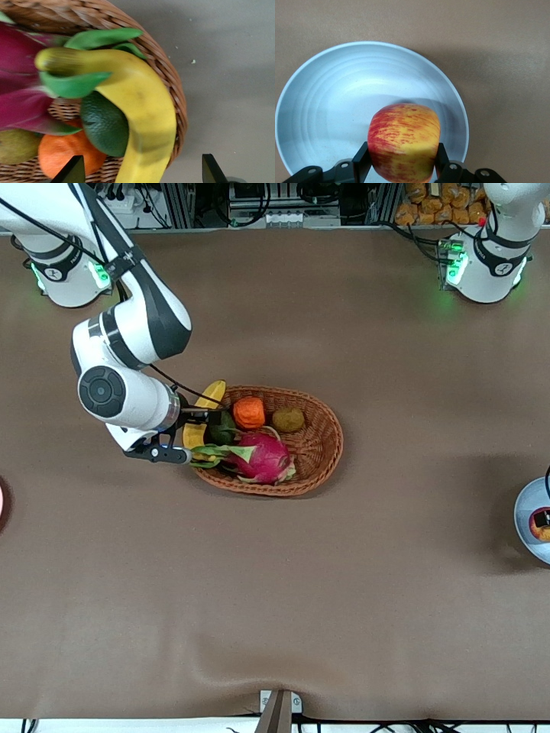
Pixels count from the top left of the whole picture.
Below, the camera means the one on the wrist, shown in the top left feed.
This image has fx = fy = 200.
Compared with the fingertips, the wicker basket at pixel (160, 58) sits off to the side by 1.4 cm right.
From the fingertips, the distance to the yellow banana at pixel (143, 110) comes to 4.8 cm.
